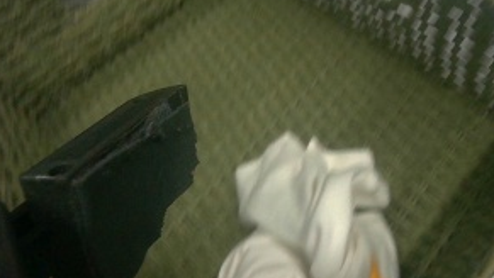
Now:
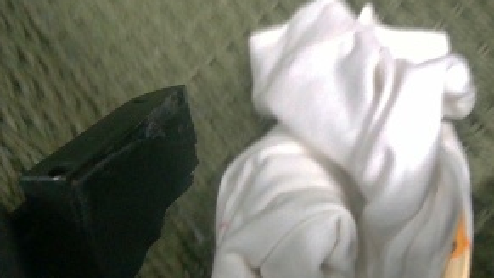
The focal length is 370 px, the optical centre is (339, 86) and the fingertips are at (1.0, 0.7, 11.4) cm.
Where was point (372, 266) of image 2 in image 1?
out of view
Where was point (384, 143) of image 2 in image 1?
[315, 222]
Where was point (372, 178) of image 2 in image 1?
[311, 247]
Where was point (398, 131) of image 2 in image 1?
[324, 213]
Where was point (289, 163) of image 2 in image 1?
[262, 248]
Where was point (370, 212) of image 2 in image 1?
[313, 270]
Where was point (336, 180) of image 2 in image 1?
[294, 256]
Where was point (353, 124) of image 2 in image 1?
[300, 216]
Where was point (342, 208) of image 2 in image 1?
[298, 272]
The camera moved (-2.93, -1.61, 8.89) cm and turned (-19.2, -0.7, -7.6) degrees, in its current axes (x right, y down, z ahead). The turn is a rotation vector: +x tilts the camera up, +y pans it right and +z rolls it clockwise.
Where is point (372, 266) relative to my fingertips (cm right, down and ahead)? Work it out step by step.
Match in image 1: out of view, so can't triangulate
Depth ≈ 12.0 cm
Right of the camera = (x − centre x) × depth ÷ focal length = (372 − 339) × 12.0 ÷ 370 = 1.1 cm
Down from the camera = (y − centre y) × depth ÷ focal length = (266 − 86) × 12.0 ÷ 370 = 5.8 cm
From the fingertips = (right, down, depth) − fingertips = (1.1, 5.8, 12.0) − (1.0, 0.7, 11.4) = (0.1, 5.1, 0.6) cm
If I closed now, would that point be between the fingertips? no
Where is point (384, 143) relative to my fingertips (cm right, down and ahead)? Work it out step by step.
Match in image 1: (315, 222)
Lens distortion: small
Corrected for the turn = (315, 222) rotated by (19.2, 0.7, 7.6) degrees = (312, 89)
Parallax in x = 312 − 384 = -72 px
Pixels from centre = 312 − 339 = -27 px
Depth = (focal length × move right − pixels from centre × move ahead) ÷ parallax = (370 × (-2.93) − (-27) × 8.89) ÷ (-72) = (-1084.1 − (-240.03)) ÷ (-72) = -844.07 ÷ (-72) = 11.7 cm
Right of the camera = (x − centre x) × depth ÷ focal length = (384 − 339) × 11.7 ÷ 370 = 1.4 cm
Down from the camera = (y − centre y) × depth ÷ focal length = (143 − 86) × 11.7 ÷ 370 = 1.8 cm
From the fingertips = (right, down, depth) − fingertips = (1.4, 1.8, 11.7) − (1.0, 0.7, 11.4) = (0.4, 1.1, 0.3) cm
If I closed now, would that point be between the fingertips? maybe
